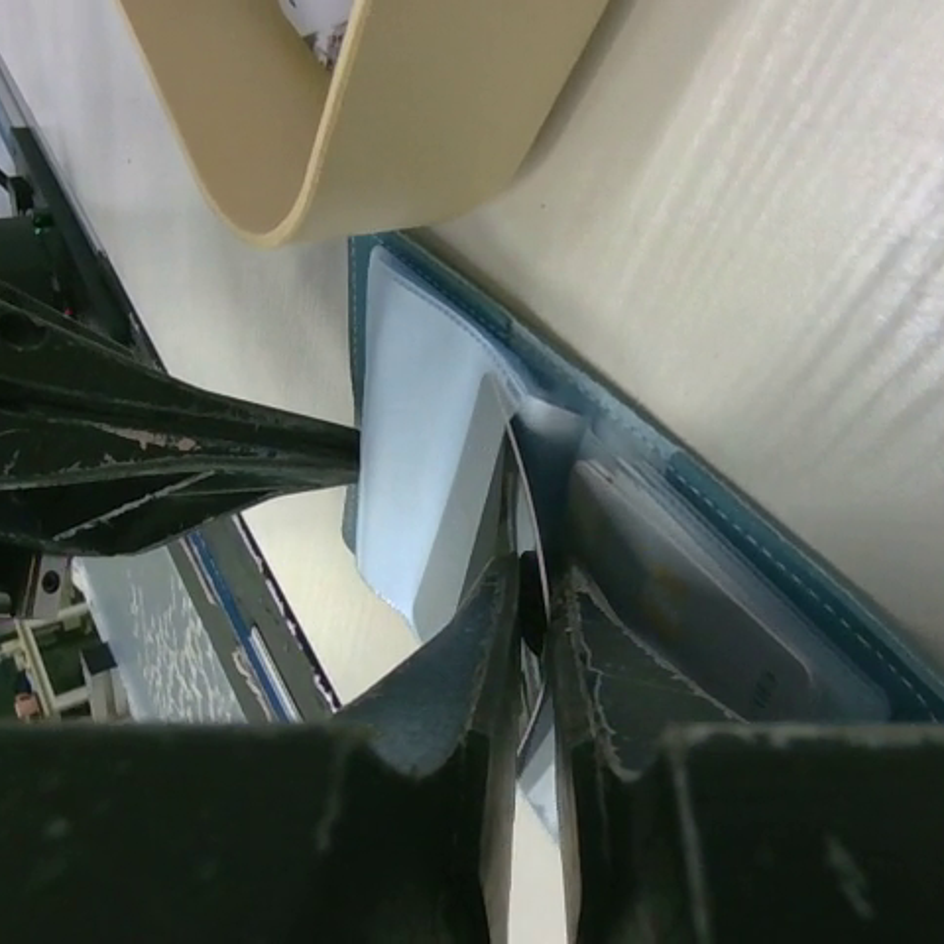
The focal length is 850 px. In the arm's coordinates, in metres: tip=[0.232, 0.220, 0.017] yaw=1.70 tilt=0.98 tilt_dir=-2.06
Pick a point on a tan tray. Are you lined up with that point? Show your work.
Tan tray: pixel (372, 146)
Where the gripper would land if lowered vertically: (597, 546)
Offset right in the image: about -0.007 m
Offset up in the image: about 0.069 m
Image right, in the arm's axes = (cos(yaw), sin(yaw)) = (cos(1.70), sin(1.70)) = (-0.129, 0.992)
Image up, in the arm's axes = (-sin(yaw), cos(yaw)) = (-0.992, -0.129)
Move = offset right * image right + offset up * image up = -0.007 * (-0.129, 0.992) + 0.069 * (-0.992, -0.129) = (-0.068, -0.016) m
New position = tip + move = (0.232, 0.220) + (-0.068, -0.016) = (0.164, 0.204) m
Distance to move = sqrt((-0.068)^2 + (-0.016)^2) = 0.070 m
Lined up (within 0.02 m)? 0.070 >= 0.02, so no
